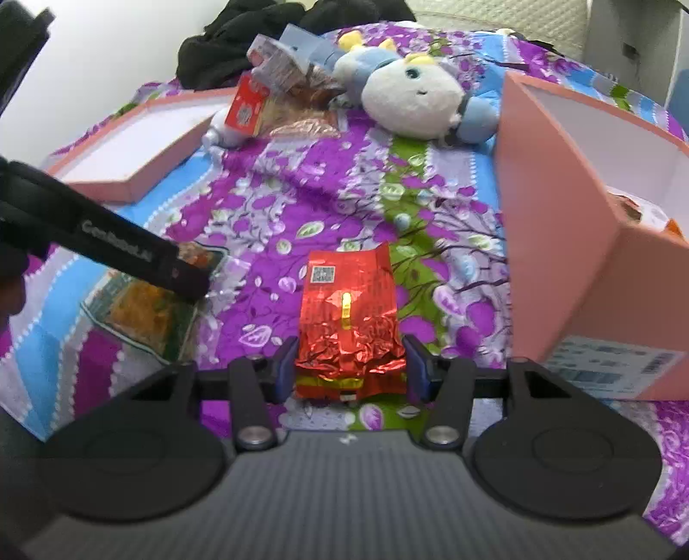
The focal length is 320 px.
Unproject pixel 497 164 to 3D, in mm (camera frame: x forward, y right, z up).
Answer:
(331, 171, 119)

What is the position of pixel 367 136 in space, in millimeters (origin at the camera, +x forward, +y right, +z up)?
(394, 23, 171)

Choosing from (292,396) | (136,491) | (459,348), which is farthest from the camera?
(459,348)

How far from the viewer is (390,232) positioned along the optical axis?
25.0 centimetres

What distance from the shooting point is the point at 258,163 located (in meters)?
0.32

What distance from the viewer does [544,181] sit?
0.16 metres

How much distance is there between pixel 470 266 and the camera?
0.21 meters

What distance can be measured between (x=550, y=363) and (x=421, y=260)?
0.375 ft

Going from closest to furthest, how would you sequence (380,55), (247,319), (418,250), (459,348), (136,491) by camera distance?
(136,491), (459,348), (247,319), (418,250), (380,55)

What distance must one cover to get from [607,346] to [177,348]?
0.23 metres

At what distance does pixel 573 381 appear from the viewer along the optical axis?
0.13 meters

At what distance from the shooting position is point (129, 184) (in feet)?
0.95

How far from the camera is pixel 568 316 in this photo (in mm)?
110

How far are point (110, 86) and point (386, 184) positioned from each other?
1.48m

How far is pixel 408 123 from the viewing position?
35.5cm

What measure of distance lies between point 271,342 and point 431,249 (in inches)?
5.03

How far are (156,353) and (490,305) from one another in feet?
0.71

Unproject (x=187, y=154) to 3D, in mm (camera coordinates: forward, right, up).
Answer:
(380, -224, 155)

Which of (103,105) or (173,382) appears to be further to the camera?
(103,105)

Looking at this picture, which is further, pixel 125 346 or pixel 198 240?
pixel 198 240

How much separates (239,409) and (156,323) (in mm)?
147

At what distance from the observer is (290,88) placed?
0.42 metres

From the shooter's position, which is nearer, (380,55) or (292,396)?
(292,396)
